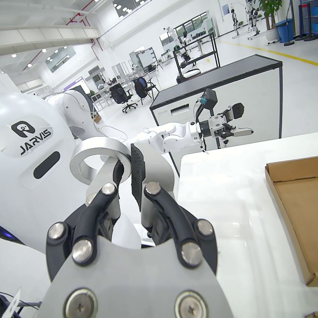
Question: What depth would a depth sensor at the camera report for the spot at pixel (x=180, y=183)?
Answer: 65.6 cm.

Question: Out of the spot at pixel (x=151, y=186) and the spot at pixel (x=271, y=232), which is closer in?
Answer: The spot at pixel (x=151, y=186).

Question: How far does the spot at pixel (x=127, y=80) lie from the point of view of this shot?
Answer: 446.9 cm.

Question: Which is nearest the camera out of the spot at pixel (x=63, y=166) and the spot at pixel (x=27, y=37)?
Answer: The spot at pixel (x=63, y=166).

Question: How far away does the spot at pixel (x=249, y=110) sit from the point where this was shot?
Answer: 91.7 cm.

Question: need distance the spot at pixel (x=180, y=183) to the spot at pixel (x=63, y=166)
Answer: 48.0 cm.

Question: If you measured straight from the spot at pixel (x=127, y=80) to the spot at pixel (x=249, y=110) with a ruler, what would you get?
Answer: 452.3 cm.

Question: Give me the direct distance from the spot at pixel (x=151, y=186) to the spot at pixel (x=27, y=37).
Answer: 581.9 cm.

